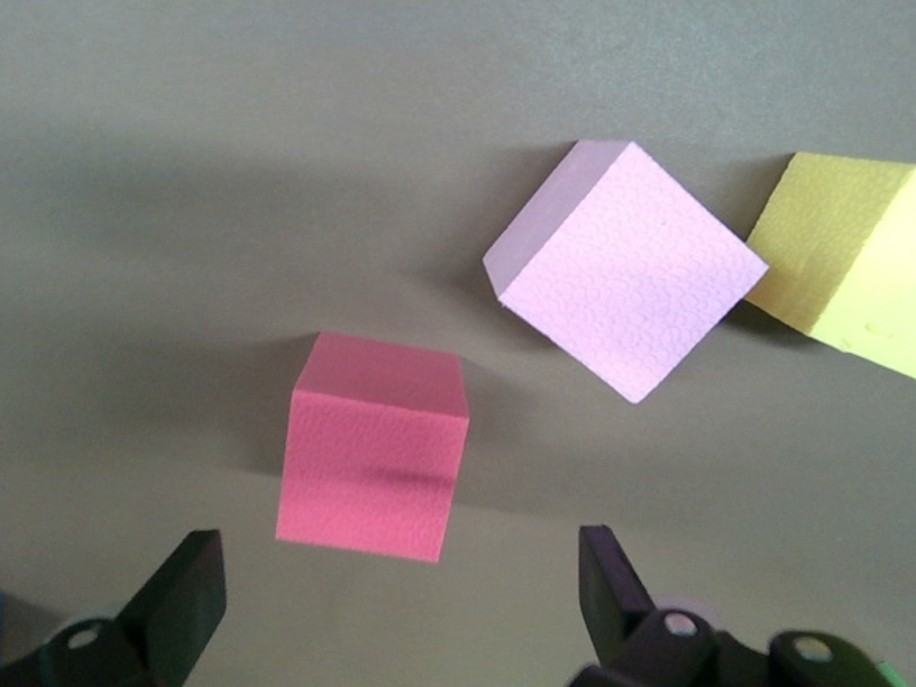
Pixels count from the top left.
<question>If the photo were cut along a vertical line running between the pink block at <614, 261> and the yellow block at <846, 233>, which piece would hold the pink block at <614, 261>, the right or left one?
A: left
B: right</question>
<answer>A</answer>
<question>To swap the pink block at <614, 261> and the yellow block at <846, 233>, which way should someone at the camera slide the pink block at <614, 261>, left or right?
A: left
B: right</question>
<answer>B</answer>
